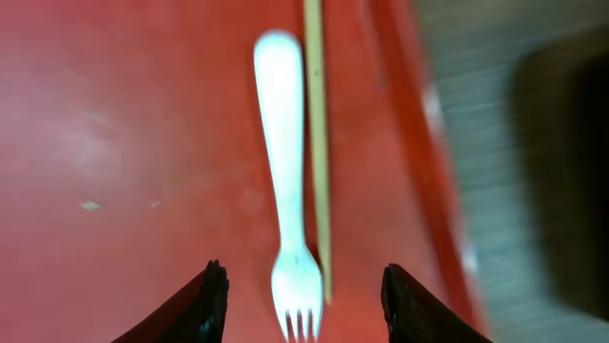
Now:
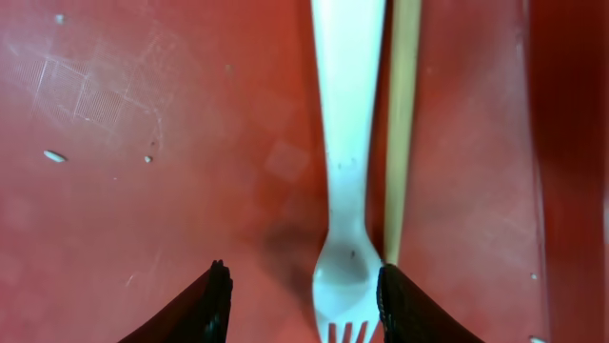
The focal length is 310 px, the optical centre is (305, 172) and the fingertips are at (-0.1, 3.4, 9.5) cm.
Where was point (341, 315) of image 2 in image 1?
[292, 305]
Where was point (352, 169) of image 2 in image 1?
[293, 204]
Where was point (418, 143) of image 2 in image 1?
[334, 189]
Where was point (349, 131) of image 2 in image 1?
[287, 180]
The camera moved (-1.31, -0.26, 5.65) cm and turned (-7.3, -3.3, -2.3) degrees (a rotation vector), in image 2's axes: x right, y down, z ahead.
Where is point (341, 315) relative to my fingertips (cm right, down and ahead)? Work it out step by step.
Match in image 1: (292, 305)
Lens distortion: small
With the camera's turn undone = (292, 305) rotated by (7.3, 3.3, 2.3) degrees = (306, 260)
Parallax in y = 260 − 315 = -55 px
Pixels from centre = 260 − 172 = 88 px
Depth = (focal length × move down − pixels from centre × move ahead) ÷ parallax = (310 × (-0.26) − 88 × 5.65) ÷ (-55) = (-80.6 − 497.2) ÷ (-55) = -577.8 ÷ (-55) = 10.5 cm
Right of the camera = (x − centre x) × depth ÷ focal length = (341 − 305) × 10.5 ÷ 310 = 1.2 cm
Down from the camera = (y − centre y) × depth ÷ focal length = (315 − 172) × 10.5 ÷ 310 = 4.8 cm
Offset = (right, down, depth) − fingertips = (1.2, 4.8, 10.5) − (-0.1, 3.4, 9.5) = (1.3, 1.4, 1.0) cm
Would closing now pinch that exact spot? maybe
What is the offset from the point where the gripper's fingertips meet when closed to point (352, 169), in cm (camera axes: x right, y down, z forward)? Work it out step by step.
Match in image 1: (293, 204)
Lens distortion: small
With the camera's turn undone = (293, 204) rotated by (7.3, 3.3, 2.3) degrees = (310, 164)
Parallax in x = 310 − 352 = -42 px
Pixels from centre = 310 − 305 = 5 px
Depth = (focal length × move right − pixels from centre × move ahead) ÷ parallax = (310 × (-1.31) − 5 × 5.65) ÷ (-42) = (-406.1 − 28.25) ÷ (-42) = -434.35 ÷ (-42) = 10.3 cm
Right of the camera = (x − centre x) × depth ÷ focal length = (352 − 305) × 10.3 ÷ 310 = 1.6 cm
Down from the camera = (y − centre y) × depth ÷ focal length = (169 − 172) × 10.3 ÷ 310 = -0.1 cm
Offset = (right, down, depth) − fingertips = (1.6, -0.1, 10.3) − (-0.1, 3.4, 9.5) = (1.7, -3.5, 0.8) cm
Would closing now pinch that exact spot? no
